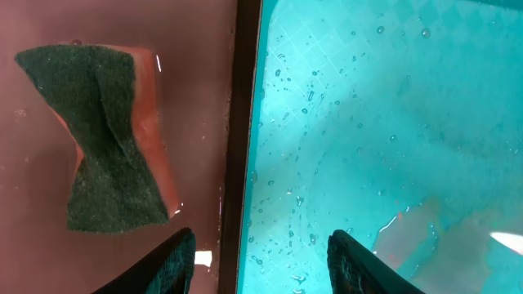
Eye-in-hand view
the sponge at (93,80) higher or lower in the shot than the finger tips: higher
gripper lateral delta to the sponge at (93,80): left 7.3 cm
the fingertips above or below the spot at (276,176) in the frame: below
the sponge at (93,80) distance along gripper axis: 4.6 cm
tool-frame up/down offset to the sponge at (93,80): up 4.8 cm
